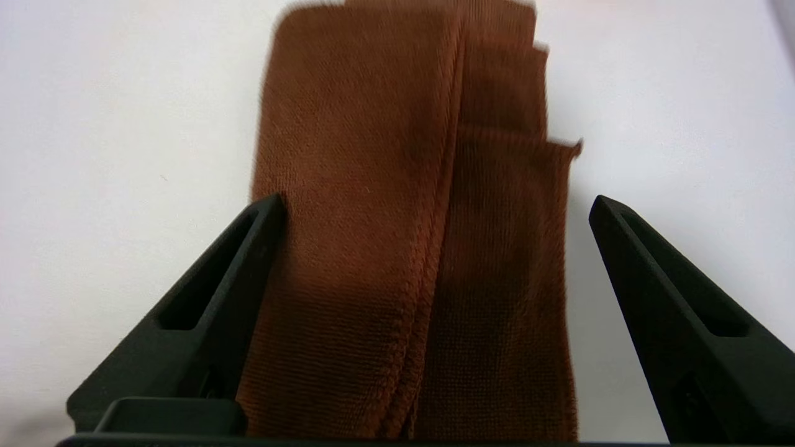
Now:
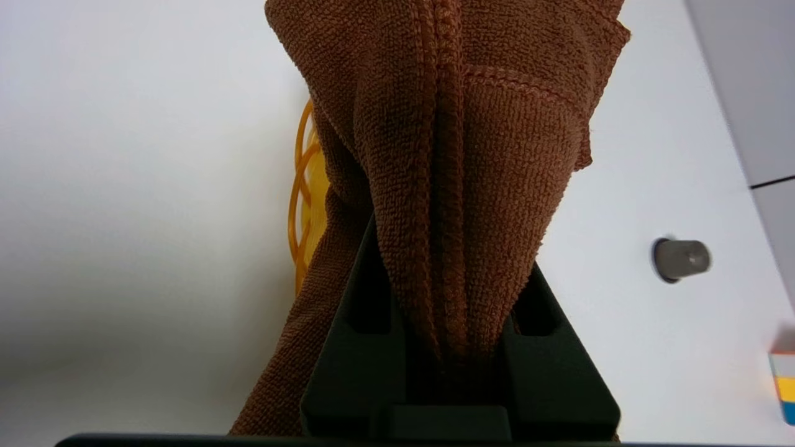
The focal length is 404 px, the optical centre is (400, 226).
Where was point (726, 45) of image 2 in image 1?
out of view
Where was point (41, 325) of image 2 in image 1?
out of view
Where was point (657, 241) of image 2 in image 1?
out of view
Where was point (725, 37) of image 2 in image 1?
out of view
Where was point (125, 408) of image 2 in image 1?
out of view
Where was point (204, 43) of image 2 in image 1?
out of view
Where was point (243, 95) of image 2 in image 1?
out of view
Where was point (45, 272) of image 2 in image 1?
out of view
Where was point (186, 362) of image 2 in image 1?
out of view
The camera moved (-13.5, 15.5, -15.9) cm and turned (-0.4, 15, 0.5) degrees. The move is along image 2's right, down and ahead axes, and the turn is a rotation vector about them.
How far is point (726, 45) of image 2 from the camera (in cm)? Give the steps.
In image 1: out of view, so can't triangulate
Estimated depth: about 38.2 cm
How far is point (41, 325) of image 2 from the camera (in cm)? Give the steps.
In image 1: out of view, so can't triangulate
Estimated depth: about 16.0 cm
